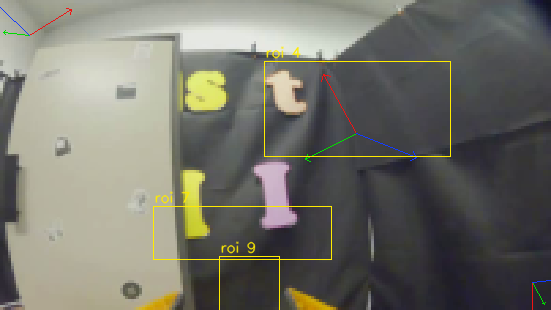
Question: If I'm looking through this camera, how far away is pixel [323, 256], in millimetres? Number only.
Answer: 1021

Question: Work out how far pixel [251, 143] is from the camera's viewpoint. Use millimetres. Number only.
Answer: 1104

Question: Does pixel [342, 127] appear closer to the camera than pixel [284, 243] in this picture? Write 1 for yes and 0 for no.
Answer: 0

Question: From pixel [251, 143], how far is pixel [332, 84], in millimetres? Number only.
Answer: 570

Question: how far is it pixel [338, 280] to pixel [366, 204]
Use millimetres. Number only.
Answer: 412

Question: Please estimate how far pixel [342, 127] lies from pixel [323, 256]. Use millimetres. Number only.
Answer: 673

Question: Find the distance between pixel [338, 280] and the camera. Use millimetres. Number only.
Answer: 1003

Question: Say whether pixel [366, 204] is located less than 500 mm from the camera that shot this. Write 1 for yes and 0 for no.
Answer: 0

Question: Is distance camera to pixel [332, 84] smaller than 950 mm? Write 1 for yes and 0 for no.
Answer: 0

